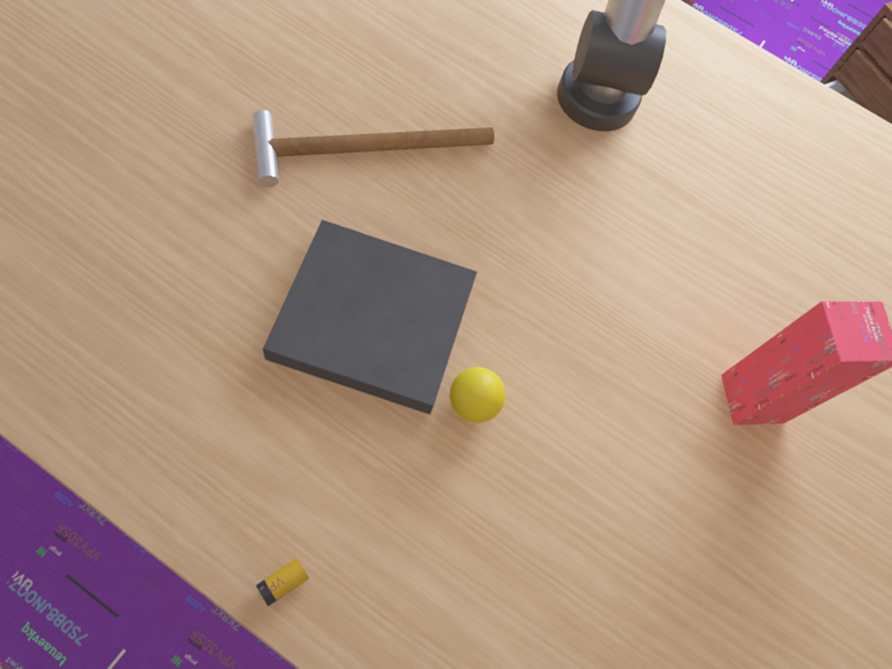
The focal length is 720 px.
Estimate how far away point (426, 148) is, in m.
1.026
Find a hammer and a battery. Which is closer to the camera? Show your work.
Hammer: at (350, 143), depth: about 99.3 cm
Battery: at (282, 582), depth: about 74.7 cm
Depths: 74.7 < 99.3
Closer: battery
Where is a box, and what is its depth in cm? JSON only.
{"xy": [810, 362], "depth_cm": 77.3}
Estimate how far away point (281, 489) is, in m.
0.811
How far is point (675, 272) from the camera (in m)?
1.009
